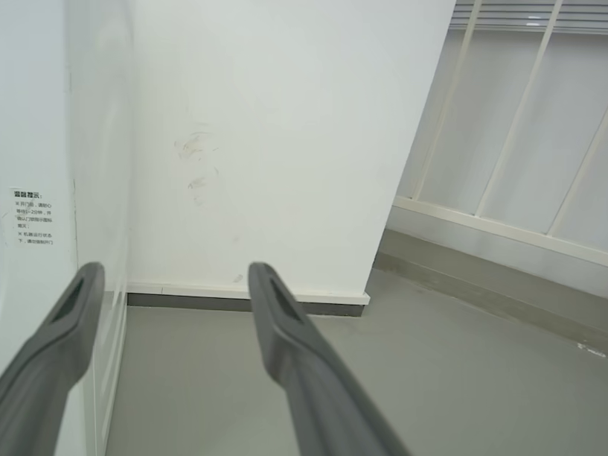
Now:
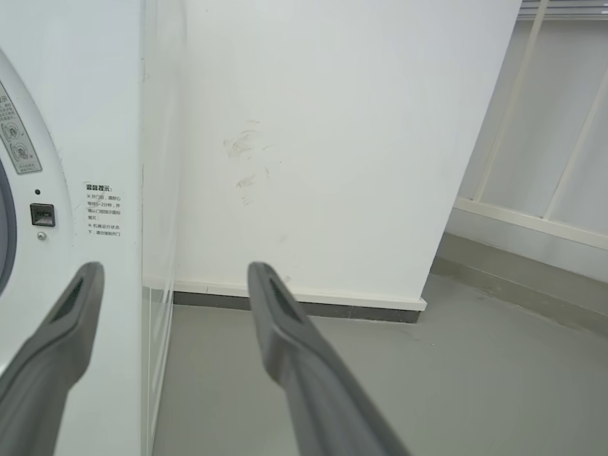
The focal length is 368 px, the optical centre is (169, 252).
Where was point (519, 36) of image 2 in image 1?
[451, 45]
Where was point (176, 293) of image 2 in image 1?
[129, 295]
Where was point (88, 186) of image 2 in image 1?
[16, 193]
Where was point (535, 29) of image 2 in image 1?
[467, 38]
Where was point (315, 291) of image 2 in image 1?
hidden
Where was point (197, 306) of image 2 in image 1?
[152, 307]
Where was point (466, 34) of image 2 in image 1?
[402, 42]
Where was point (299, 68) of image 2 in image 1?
[246, 71]
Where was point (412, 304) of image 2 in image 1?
[357, 298]
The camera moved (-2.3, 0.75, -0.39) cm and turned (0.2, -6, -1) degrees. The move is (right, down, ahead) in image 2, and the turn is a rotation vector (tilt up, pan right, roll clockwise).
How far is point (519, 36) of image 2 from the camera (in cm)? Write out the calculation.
Match in image 1: (451, 45)
Lens distortion: too large to triangulate
Estimated depth ≈ 113.8 cm
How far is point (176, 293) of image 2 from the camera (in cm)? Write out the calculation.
Match in image 1: (129, 295)
Lens distortion: small
Corrected for the turn = (129, 295) rotated by (-0.2, 6, 1) degrees = (167, 296)
Shift in x = 167 - 176 = -9 px, too small to triangulate
Estimated depth ≈ 108.3 cm
